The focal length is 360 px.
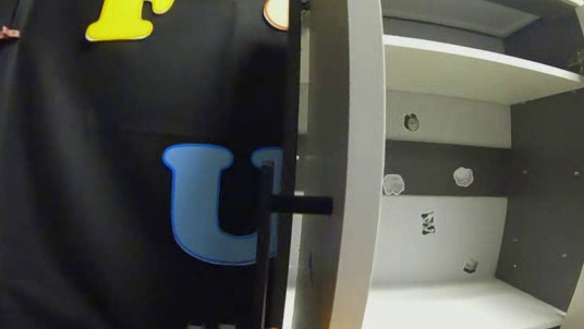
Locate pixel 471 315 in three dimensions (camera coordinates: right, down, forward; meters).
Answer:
(0.323, 0.293, 0.500)

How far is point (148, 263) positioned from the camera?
733 millimetres

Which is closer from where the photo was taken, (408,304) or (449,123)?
(408,304)

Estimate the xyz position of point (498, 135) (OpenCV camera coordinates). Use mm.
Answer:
(468, -74, 685)

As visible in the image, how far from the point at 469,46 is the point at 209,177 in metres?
0.677

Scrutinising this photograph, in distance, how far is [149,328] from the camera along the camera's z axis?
731 millimetres

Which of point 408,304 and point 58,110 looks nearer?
point 408,304

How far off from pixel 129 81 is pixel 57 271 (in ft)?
1.860

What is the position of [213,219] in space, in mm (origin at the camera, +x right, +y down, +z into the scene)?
(-175, 140, 753)

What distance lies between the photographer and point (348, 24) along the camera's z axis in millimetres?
141

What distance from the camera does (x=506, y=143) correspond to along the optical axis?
0.687 m

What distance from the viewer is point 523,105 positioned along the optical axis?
2.086ft

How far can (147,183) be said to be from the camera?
2.415ft

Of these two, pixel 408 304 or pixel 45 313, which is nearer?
pixel 408 304

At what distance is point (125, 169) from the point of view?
726 mm

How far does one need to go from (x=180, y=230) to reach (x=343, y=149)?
68.0 centimetres

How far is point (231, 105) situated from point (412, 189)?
0.444 metres

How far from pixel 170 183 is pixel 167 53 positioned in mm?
348

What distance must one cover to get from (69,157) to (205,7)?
533 mm

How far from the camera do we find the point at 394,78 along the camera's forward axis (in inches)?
22.07

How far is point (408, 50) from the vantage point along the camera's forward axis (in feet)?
1.314
